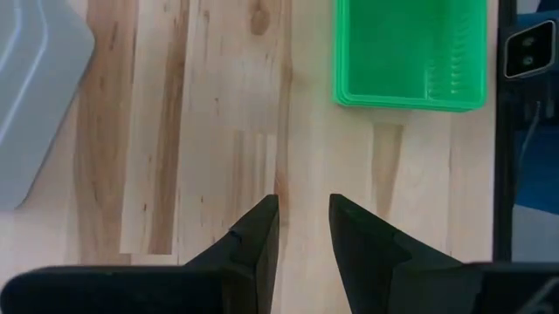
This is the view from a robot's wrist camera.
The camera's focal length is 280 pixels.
Operator: So how far away from us is the surface at <458, 187> in this picture?
Robot: 28.7 centimeters
Operator: How far off is the surface at <203, 143> from whoever took this picture?
Robot: 25.6 centimeters
Operator: Say whether the surface at <223, 199> is located less than 17 centimeters from the camera that shot this.
Robot: no
Operator: Please tell me the depth of the surface at <500, 187> as seen from the camera.
Robot: 29.3 centimeters
Operator: how far away is the surface at <428, 237> from the camera in this shot
Robot: 28.2 centimeters
